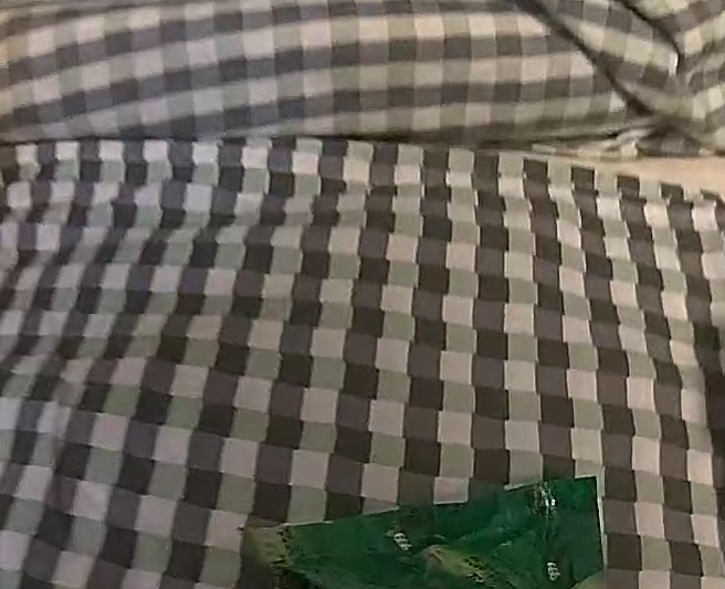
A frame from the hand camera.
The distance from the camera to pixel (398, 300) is 21 cm.
